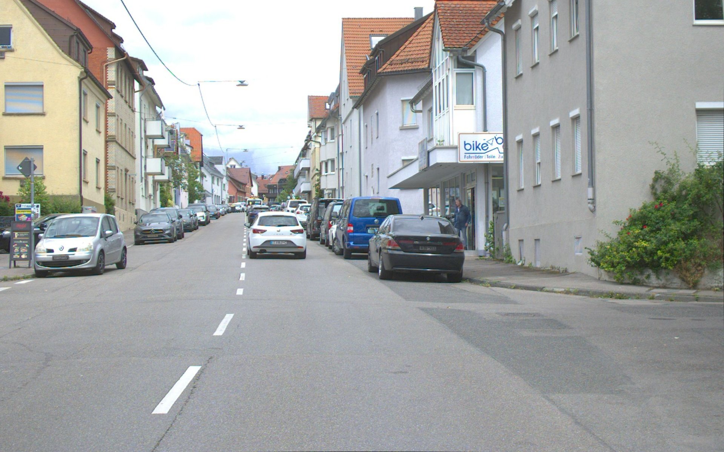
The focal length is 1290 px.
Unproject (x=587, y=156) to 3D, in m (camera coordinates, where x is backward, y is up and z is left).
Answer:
(-28.23, 1.42, -4.98)

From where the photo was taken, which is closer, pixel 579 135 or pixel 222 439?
pixel 222 439

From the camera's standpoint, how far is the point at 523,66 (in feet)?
114

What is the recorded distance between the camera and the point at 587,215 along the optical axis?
28048 mm

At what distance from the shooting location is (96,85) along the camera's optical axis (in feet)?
201

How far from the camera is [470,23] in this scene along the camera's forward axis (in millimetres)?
42370

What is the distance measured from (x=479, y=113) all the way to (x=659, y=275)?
55.0ft

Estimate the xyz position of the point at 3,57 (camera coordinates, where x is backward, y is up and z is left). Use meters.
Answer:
(-59.21, 7.48, 16.30)

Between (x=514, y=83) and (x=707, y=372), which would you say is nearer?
(x=707, y=372)

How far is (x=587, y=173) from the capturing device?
92.6 feet

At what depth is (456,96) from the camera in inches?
1668

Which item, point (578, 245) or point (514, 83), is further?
point (514, 83)

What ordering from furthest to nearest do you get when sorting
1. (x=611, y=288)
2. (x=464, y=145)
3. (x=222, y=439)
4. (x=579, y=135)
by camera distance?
(x=464, y=145) → (x=579, y=135) → (x=611, y=288) → (x=222, y=439)

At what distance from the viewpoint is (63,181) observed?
59.2 meters

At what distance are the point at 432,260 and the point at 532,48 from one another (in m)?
8.20

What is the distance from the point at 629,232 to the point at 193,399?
675 inches

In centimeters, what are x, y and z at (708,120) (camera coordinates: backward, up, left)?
(-2648, 206, -716)

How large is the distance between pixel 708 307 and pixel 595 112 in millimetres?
6686

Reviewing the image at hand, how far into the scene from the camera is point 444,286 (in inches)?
1058

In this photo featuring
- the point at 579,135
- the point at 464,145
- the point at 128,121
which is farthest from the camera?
the point at 128,121

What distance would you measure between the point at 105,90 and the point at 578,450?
58.6 metres

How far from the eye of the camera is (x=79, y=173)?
59.3 meters

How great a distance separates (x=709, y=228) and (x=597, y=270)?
274 cm
